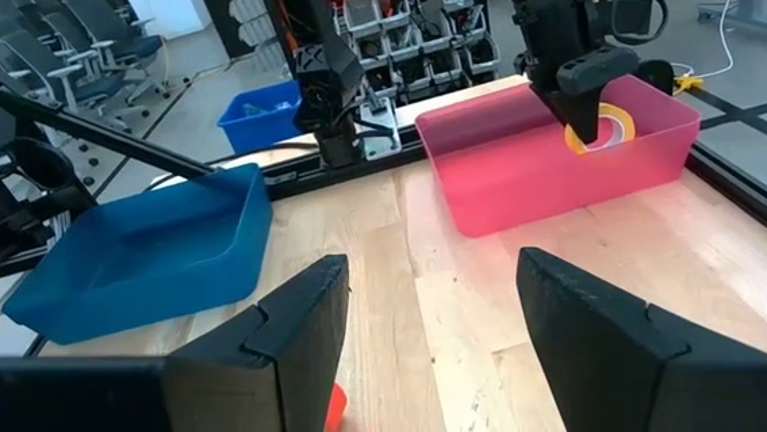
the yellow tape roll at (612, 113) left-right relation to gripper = right
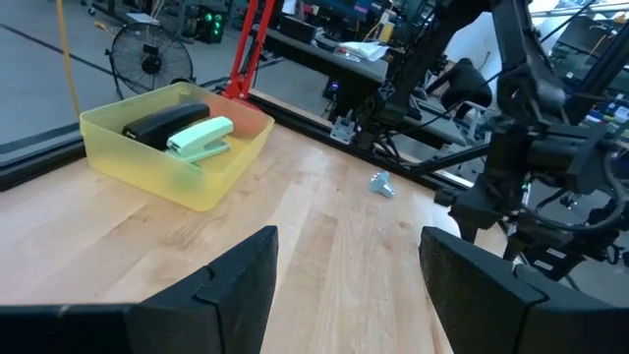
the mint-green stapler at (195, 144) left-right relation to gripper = left
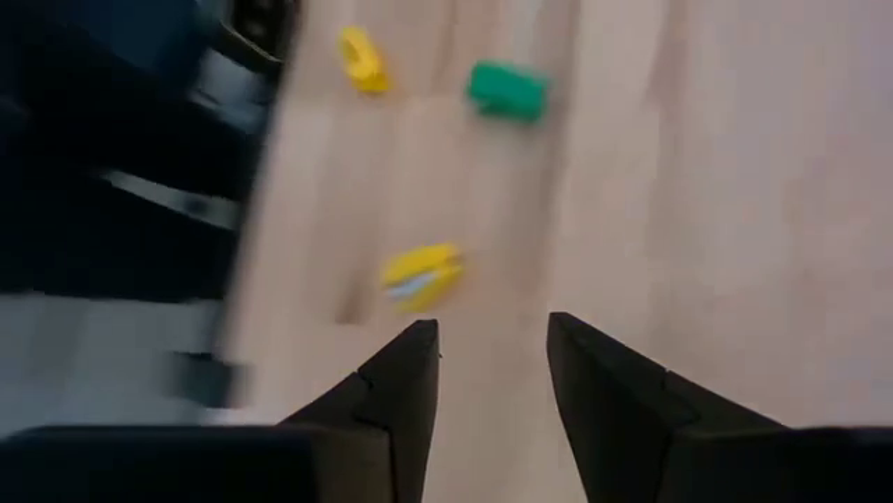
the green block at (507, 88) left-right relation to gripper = right
